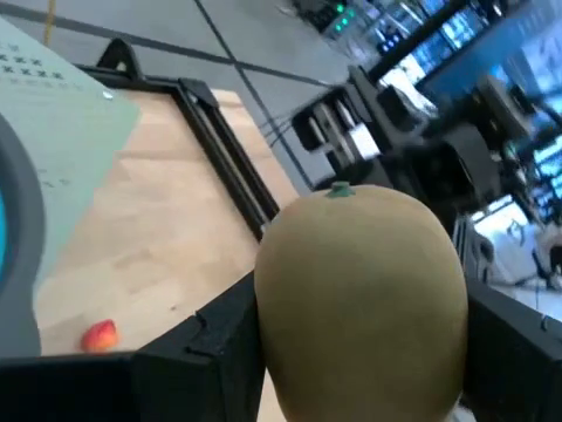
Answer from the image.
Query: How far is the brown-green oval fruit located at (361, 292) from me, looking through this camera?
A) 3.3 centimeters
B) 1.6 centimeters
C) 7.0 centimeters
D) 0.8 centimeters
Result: C)
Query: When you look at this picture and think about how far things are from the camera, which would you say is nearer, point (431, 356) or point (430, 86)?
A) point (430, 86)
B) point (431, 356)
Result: B)
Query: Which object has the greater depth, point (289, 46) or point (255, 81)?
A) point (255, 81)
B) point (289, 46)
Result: B)
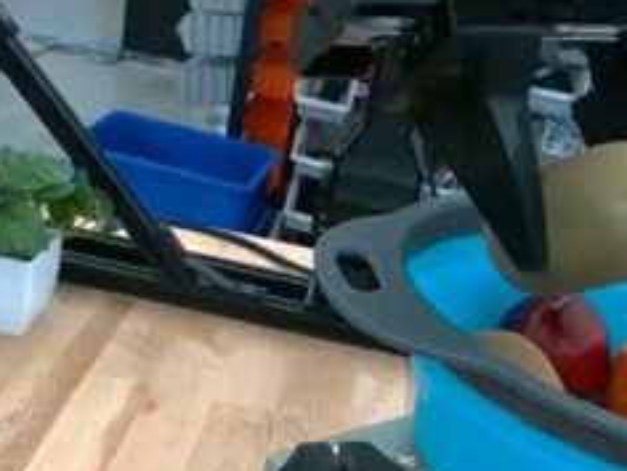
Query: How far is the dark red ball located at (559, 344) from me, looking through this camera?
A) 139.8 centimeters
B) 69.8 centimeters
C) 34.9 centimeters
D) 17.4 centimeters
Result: C)
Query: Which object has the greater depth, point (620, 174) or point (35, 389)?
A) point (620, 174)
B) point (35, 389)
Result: B)
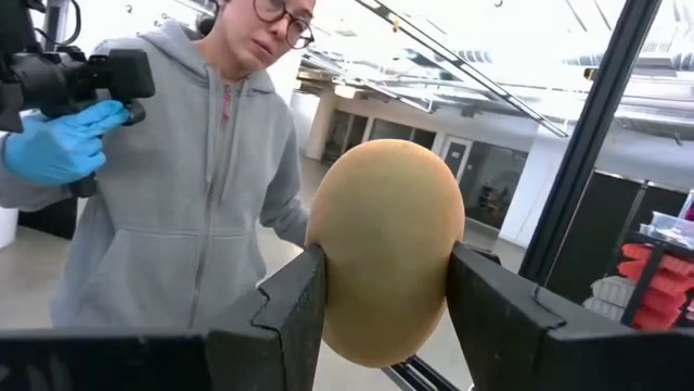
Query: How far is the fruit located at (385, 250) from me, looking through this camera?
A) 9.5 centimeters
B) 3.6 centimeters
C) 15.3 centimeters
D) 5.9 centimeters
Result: A)
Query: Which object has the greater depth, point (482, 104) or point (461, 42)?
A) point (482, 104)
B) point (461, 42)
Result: A)
